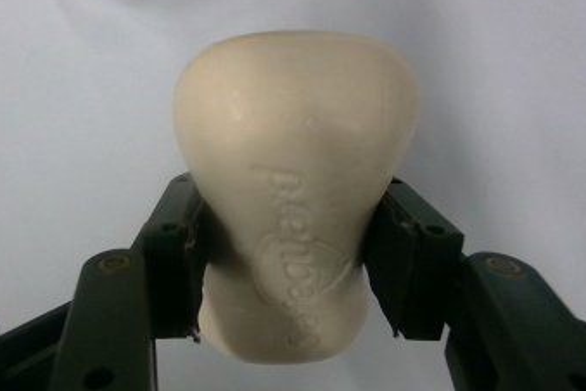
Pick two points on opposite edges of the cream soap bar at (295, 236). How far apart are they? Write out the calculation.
True span ≈ 7.0 cm
Opposite edges: (295, 32), (295, 362)
Apparent span = 362 - 32 = 330 px
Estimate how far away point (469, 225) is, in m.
0.167
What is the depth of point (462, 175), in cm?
16.3
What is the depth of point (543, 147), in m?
0.162
